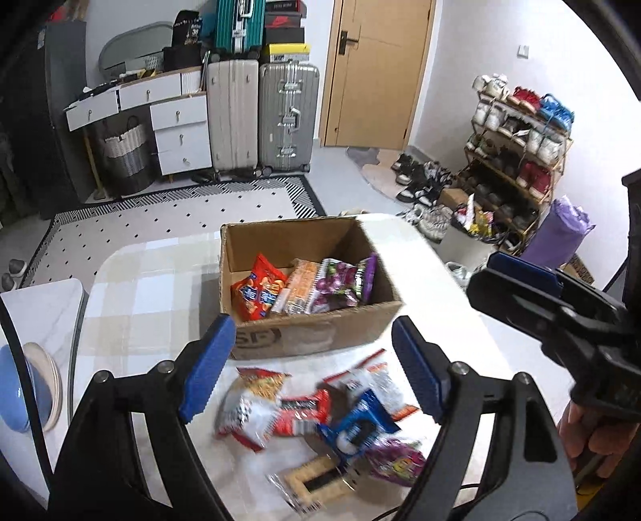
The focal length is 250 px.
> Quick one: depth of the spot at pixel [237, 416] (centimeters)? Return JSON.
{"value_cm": 20.7}
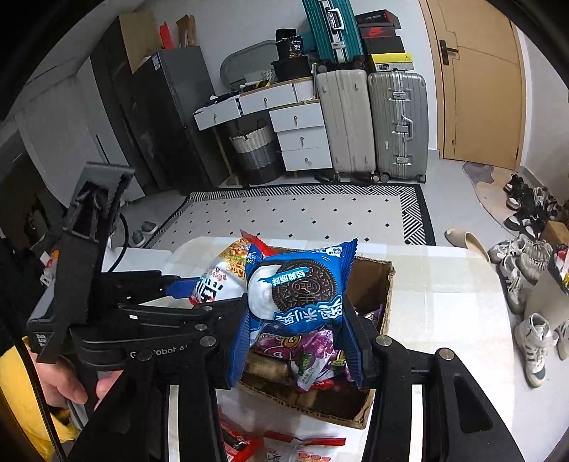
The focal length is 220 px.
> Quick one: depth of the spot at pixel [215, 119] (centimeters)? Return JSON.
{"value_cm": 140.6}
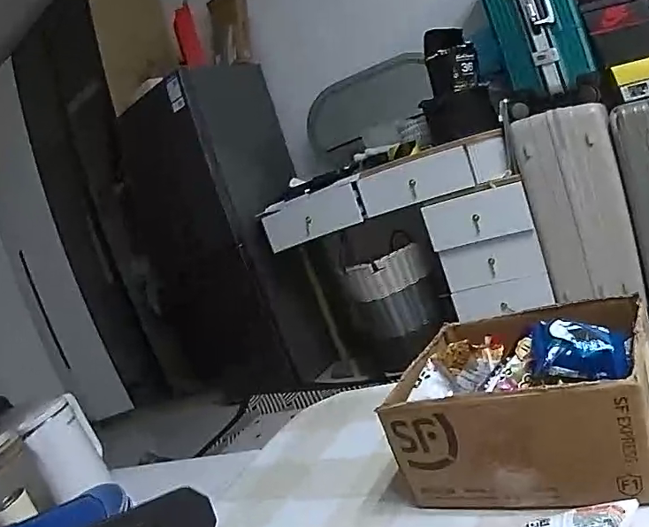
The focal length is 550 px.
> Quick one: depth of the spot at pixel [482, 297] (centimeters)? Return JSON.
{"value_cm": 187.0}
